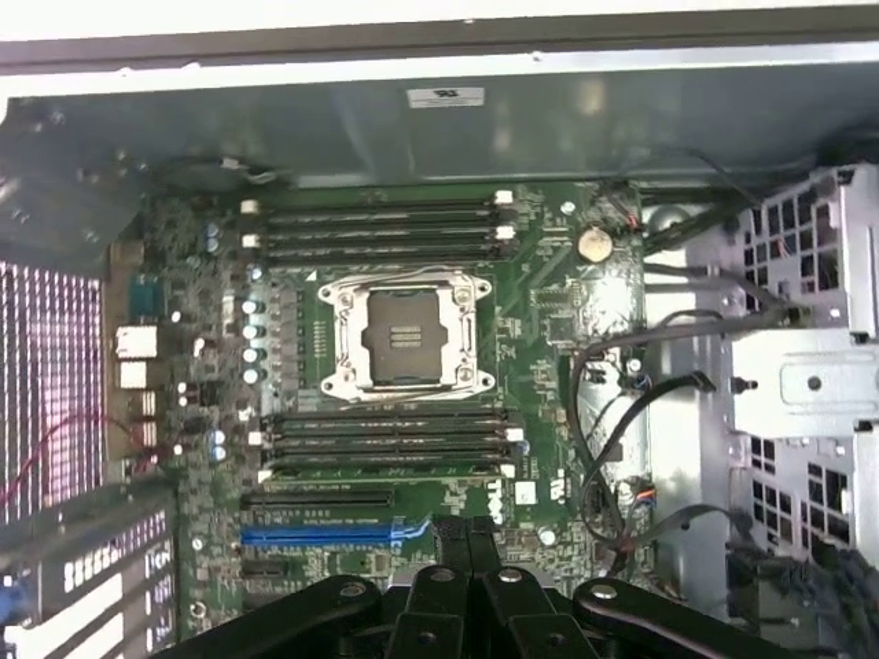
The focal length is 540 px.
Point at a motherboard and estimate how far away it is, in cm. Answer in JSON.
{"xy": [367, 346], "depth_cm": 32.2}
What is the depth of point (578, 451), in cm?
31.7
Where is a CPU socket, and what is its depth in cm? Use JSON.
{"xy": [404, 323], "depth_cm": 32.2}
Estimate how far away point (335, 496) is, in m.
0.320
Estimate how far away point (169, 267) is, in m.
0.330
